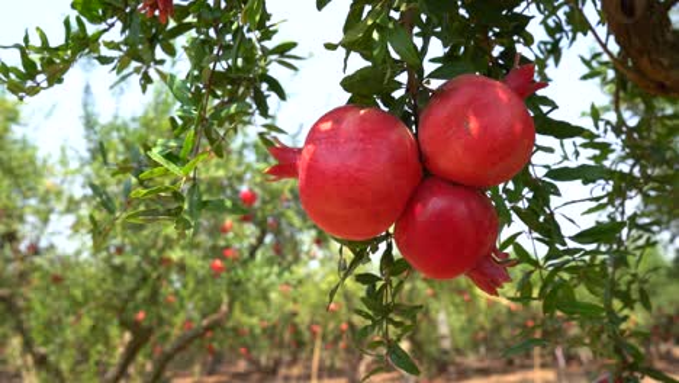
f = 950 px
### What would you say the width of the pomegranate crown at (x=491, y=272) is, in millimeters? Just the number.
32

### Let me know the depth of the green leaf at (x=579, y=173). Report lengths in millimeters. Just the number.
787

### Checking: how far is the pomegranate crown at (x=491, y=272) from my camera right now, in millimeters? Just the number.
693

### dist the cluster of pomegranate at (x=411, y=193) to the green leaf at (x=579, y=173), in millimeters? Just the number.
200

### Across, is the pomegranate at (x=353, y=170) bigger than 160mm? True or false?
False

